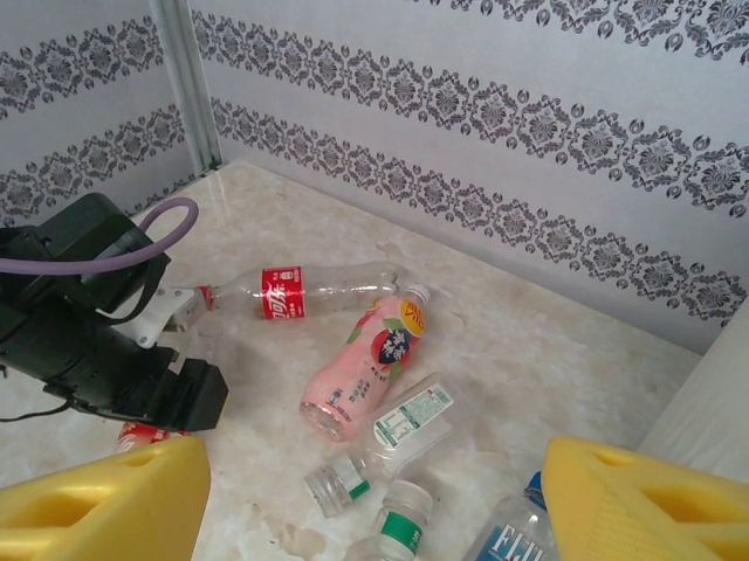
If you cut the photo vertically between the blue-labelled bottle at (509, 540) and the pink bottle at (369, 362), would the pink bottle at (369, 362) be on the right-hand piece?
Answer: No
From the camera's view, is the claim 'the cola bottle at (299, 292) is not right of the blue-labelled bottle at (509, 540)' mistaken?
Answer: No
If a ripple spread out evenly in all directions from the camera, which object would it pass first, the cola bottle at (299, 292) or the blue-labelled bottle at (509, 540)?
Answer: The blue-labelled bottle
